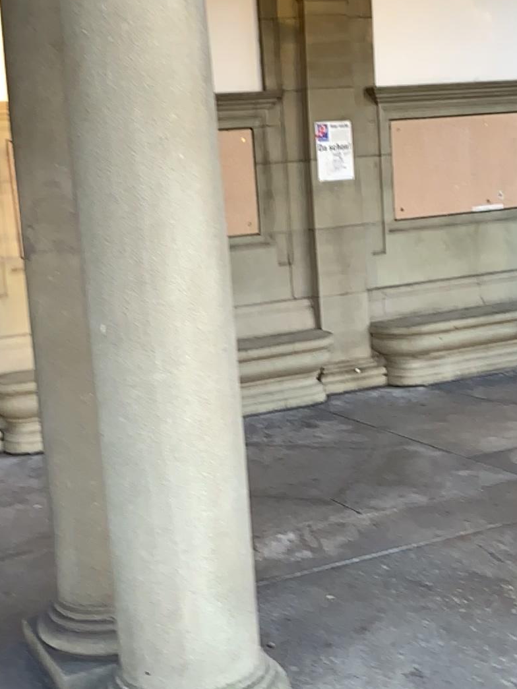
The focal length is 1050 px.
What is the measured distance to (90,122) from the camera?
2.68 metres

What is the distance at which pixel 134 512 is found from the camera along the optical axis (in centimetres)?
283

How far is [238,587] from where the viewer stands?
2.97m

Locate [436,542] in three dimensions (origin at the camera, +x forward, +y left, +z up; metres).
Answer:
(4.56, -0.77, -0.86)

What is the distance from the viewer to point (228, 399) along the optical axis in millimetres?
2917

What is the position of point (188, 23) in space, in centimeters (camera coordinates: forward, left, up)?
(269, 18, 83)

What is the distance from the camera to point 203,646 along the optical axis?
290cm

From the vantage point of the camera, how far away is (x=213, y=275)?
9.25 feet

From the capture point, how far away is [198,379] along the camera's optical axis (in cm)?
281

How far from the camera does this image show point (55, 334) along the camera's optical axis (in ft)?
11.0

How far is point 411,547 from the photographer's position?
453 cm

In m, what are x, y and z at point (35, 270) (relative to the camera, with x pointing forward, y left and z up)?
(3.41, 0.73, 0.24)
